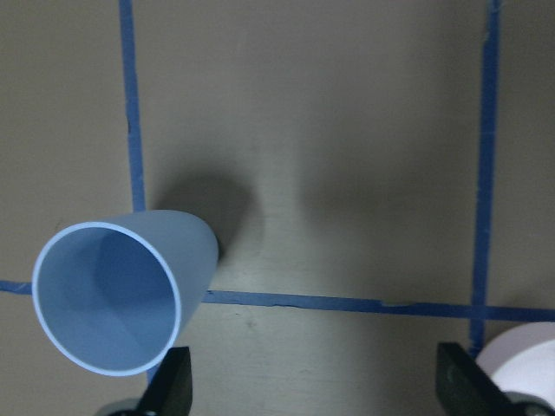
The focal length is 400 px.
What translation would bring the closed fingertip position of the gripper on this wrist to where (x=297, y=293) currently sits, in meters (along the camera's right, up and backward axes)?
(0.000, -0.003, -0.129)

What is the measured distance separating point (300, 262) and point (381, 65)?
0.465ft

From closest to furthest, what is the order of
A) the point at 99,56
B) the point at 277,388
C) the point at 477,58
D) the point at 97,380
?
1. the point at 477,58
2. the point at 99,56
3. the point at 277,388
4. the point at 97,380

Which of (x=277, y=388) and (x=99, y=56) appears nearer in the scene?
(x=99, y=56)

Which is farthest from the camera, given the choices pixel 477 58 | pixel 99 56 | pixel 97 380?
pixel 97 380

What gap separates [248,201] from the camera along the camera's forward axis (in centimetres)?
28.3

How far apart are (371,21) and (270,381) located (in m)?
0.262

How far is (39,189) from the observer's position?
0.998 feet

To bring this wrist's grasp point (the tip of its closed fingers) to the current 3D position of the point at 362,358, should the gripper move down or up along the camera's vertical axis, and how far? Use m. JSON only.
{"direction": "down", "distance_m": 0.050}

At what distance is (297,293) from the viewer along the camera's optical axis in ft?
0.947

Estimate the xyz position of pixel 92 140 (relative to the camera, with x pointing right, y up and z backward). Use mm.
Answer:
(-136, 50, -292)

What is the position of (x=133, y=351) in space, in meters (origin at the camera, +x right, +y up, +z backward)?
(-0.080, -0.078, -0.220)

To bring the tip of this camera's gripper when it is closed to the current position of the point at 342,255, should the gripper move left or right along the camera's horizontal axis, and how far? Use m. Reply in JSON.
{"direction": "right", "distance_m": 0.031}

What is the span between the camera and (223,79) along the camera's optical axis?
0.894ft

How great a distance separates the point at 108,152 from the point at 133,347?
0.469 feet

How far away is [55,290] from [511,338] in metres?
0.265

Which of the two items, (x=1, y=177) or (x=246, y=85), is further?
(x=1, y=177)

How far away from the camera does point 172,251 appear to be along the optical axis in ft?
0.667

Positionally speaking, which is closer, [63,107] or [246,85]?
[246,85]

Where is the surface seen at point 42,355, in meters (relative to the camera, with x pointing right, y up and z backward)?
(-0.195, -0.120, -0.328)

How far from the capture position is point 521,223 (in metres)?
0.260

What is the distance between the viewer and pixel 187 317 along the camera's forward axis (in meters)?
0.214

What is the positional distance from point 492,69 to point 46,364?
15.58 inches

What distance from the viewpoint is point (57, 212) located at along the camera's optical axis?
0.305 meters

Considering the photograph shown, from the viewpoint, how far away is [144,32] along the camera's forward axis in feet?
0.902

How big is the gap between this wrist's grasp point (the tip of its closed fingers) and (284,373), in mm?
154

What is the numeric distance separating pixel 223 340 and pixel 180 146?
0.147 metres
